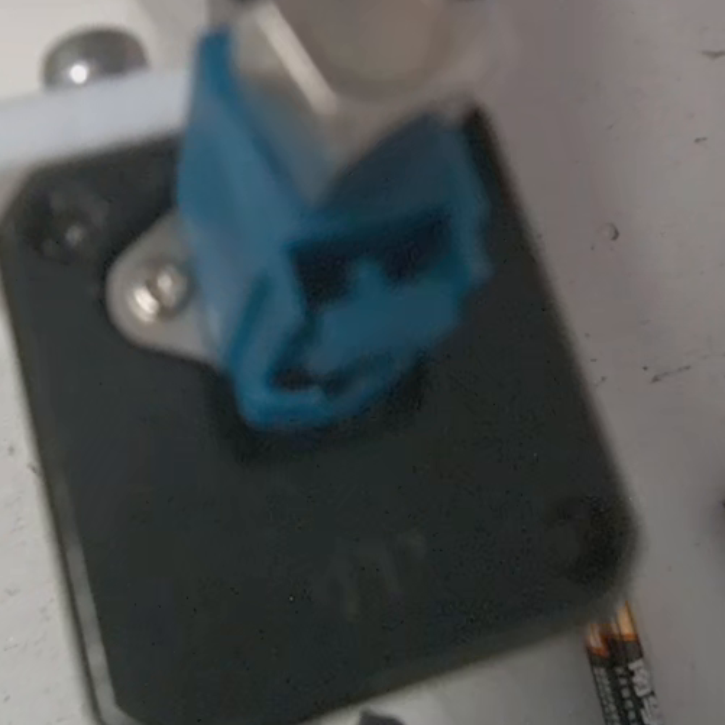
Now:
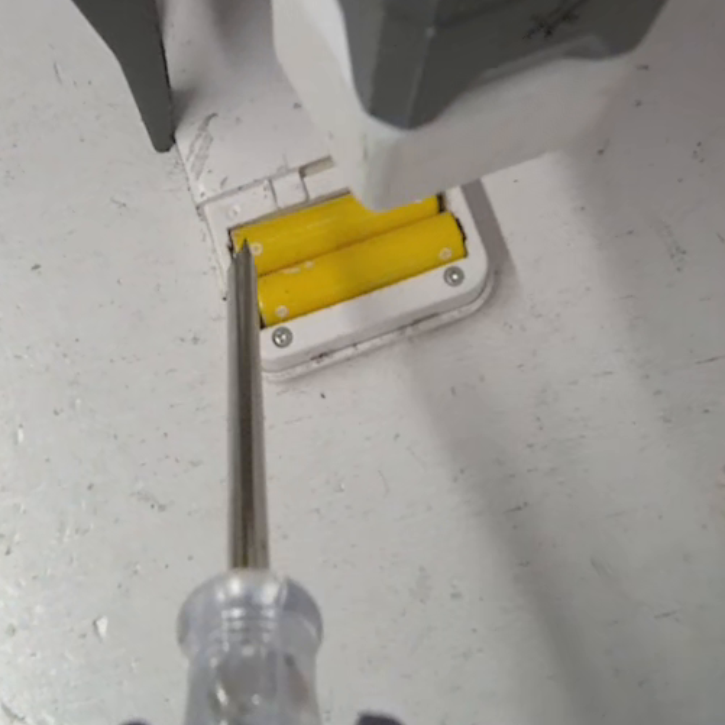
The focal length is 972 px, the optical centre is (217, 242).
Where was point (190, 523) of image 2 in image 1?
[6, 659]
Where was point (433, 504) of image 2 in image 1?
hidden
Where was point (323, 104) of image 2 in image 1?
moved
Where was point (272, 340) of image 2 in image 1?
hidden
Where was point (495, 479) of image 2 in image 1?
hidden
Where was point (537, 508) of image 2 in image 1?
hidden
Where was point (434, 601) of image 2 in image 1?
out of view
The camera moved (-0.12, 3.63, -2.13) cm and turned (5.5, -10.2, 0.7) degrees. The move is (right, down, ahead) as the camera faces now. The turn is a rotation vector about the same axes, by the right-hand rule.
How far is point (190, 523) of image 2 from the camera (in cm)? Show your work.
Match in image 1: (6, 659)
Lens distortion: small, but non-square pixels can throw off triangulation
Depth by eye ≈ 19.7 cm
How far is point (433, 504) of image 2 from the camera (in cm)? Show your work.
Match in image 1: hidden, so can't triangulate
Depth by eye ≈ 19.2 cm
